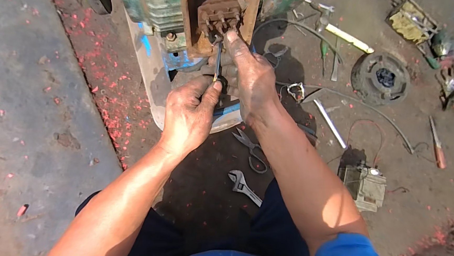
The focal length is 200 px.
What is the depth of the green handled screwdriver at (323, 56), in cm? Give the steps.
Edges: (323, 40), (323, 77)
Real size across the view ≈ 15.4 cm
Apparent size = 77 − 40 = 37 px
Distance from the camera = focal length × real size ÷ apparent size = 200 × 15.4 ÷ 37 = 83.2 cm
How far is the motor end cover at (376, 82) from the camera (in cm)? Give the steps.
Edges: (350, 78), (409, 78)
Real size across the view ≈ 24.9 cm
Apparent size = 409 − 350 = 59 px
Distance from the camera = focal length × real size ÷ apparent size = 200 × 24.9 ÷ 59 = 84.4 cm
